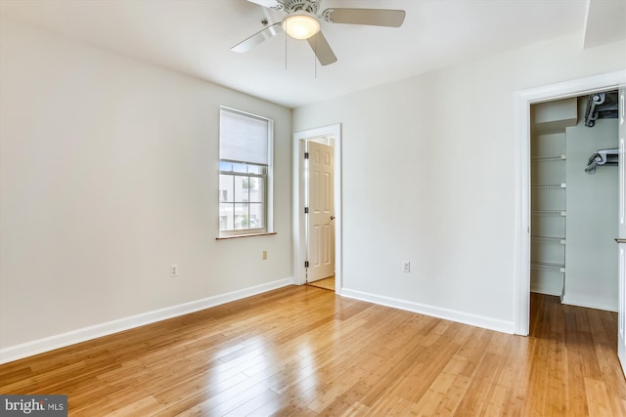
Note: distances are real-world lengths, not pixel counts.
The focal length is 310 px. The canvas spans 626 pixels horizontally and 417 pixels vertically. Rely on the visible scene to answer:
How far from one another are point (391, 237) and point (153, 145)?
2.62m

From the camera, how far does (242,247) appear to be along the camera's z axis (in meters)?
3.78

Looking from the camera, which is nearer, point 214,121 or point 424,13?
point 424,13

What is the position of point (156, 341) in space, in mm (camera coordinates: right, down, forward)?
(-1295, 1098, 2576)

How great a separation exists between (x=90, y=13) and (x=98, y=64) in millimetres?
563

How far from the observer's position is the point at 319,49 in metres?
2.12

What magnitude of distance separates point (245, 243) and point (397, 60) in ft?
8.49

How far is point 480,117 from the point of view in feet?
9.46

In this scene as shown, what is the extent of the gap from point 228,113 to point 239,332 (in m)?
2.42

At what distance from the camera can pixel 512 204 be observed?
107 inches

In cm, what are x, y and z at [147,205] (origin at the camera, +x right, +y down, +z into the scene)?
(-158, -3, 297)

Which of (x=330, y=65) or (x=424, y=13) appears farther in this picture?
(x=330, y=65)

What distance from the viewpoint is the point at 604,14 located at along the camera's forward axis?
6.59 feet

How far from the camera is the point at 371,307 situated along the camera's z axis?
3.43 m

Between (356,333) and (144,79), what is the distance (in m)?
3.04

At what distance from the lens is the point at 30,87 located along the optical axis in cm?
234

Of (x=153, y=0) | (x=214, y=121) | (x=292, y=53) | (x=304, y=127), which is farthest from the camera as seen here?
(x=304, y=127)

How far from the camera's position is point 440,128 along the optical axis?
10.2 feet

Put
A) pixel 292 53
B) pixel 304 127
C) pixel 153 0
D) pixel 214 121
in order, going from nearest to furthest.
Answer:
pixel 153 0, pixel 292 53, pixel 214 121, pixel 304 127

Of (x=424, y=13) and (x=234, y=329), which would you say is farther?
(x=234, y=329)

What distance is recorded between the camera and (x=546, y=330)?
277 centimetres

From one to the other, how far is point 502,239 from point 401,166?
47.1 inches

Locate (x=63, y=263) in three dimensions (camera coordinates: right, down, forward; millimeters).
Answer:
(-1978, 433, 2471)
